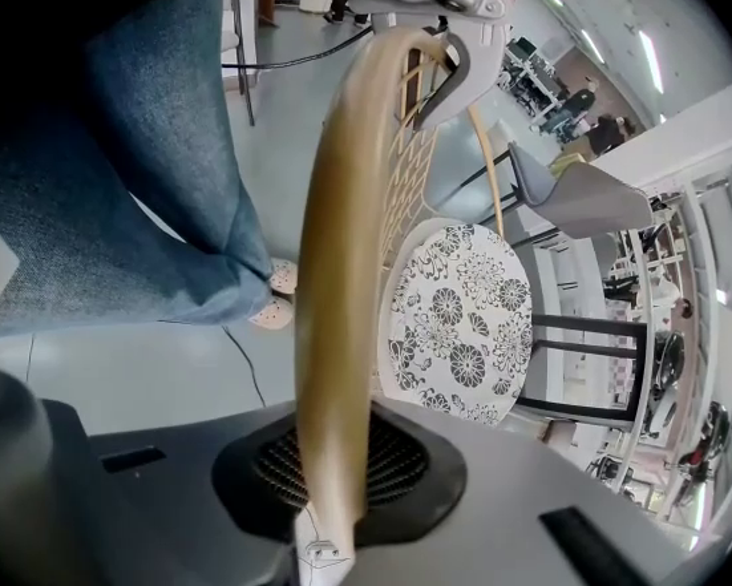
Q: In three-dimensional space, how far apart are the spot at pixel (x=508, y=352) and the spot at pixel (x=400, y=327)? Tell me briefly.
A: Around 31.0 cm.
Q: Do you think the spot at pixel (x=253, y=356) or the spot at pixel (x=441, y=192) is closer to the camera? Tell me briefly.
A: The spot at pixel (x=253, y=356) sits closer.
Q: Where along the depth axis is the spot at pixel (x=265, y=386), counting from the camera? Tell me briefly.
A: Approximately 67.4 cm.
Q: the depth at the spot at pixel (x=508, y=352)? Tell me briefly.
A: I'd estimate 41.1 cm.
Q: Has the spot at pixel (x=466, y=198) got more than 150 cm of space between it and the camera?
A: no
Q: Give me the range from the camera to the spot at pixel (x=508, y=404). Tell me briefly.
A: It's roughly 36.2 cm from the lens.
